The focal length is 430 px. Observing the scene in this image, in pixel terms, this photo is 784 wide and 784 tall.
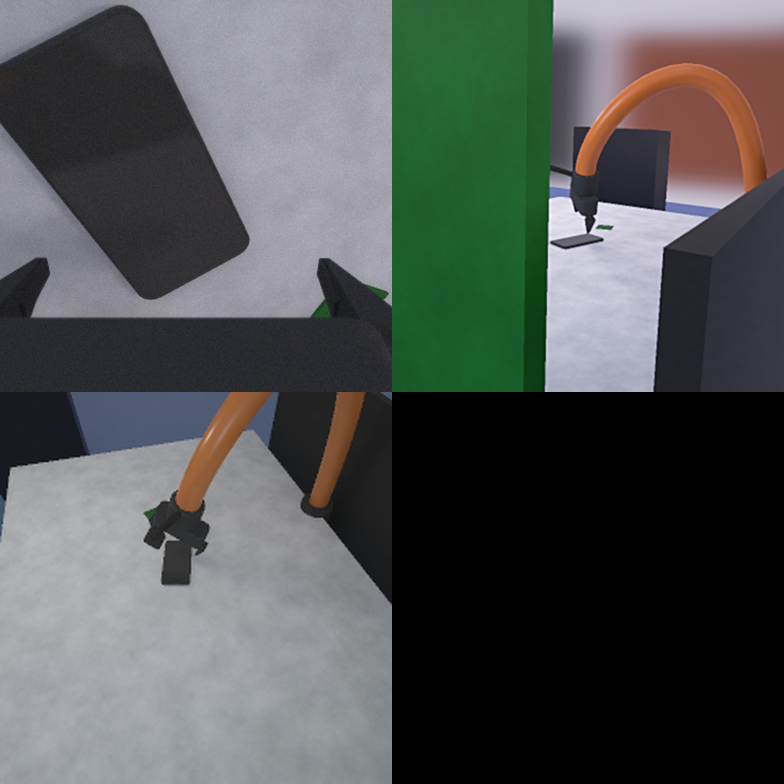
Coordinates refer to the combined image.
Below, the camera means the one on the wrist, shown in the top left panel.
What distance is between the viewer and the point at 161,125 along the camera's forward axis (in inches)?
7.42

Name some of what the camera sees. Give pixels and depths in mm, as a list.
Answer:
- phone [120, 149]: 189 mm

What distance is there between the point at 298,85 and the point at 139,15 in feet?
0.27

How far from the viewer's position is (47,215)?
0.21 m

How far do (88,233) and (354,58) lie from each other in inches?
6.12

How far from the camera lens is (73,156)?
7.29 inches

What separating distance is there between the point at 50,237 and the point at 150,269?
5.3 cm

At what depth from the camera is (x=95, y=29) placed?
162mm

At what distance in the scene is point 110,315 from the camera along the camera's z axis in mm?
249

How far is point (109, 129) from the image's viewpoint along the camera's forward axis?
183 mm

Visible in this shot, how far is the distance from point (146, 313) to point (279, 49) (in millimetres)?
163

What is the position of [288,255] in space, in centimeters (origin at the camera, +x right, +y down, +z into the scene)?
(5.7, 3.6, 26.3)

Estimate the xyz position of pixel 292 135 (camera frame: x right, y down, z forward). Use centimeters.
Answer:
(4.9, -3.1, 21.9)

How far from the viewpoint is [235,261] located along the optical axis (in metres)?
0.25

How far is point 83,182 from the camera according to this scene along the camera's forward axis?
7.58 inches
